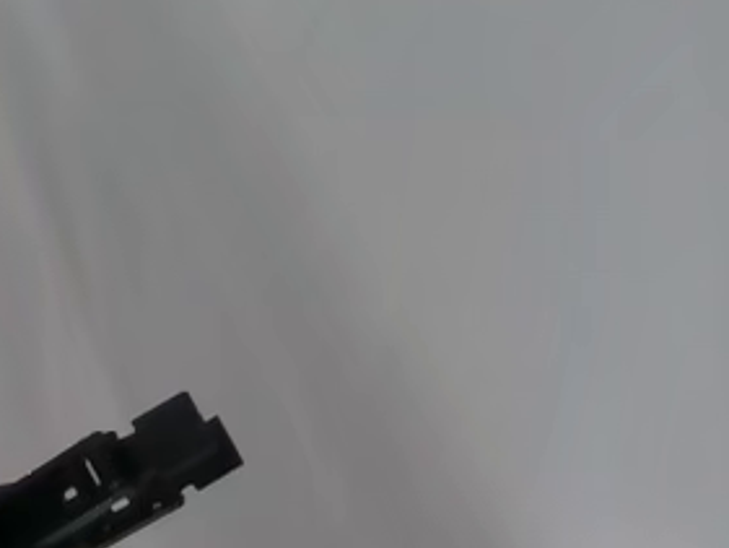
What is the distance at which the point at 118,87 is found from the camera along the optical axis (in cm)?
114.1

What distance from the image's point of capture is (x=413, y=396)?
94.5 centimetres

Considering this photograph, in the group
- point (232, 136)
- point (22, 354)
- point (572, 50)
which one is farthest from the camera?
point (22, 354)

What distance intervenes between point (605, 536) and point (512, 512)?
0.252 ft

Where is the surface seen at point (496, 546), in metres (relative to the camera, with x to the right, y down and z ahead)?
(0.078, 0.160, 0.924)

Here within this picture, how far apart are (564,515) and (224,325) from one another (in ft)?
1.145

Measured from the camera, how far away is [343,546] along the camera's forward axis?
107.7cm

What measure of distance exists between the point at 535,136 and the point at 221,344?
1.377 feet

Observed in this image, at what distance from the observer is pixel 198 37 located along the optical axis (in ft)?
3.355

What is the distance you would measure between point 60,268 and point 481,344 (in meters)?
0.563

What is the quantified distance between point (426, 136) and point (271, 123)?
0.524 ft

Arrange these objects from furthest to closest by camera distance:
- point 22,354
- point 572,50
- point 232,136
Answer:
1. point 22,354
2. point 232,136
3. point 572,50

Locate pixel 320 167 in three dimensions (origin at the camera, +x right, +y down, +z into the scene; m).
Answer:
(-0.027, -0.065, 0.953)

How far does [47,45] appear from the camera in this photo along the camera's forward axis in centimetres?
121.6

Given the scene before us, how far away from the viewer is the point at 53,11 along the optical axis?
3.914ft

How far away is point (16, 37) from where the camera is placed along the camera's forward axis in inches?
49.67

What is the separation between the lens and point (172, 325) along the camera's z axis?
119.1cm

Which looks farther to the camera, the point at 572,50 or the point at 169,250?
the point at 169,250

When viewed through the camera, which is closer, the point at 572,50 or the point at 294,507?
the point at 572,50

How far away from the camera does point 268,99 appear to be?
0.977m

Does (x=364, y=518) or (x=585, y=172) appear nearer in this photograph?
(x=585, y=172)

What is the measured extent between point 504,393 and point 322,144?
192 millimetres

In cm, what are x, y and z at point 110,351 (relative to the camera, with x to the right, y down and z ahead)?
(-21.1, 6.5, 130.4)
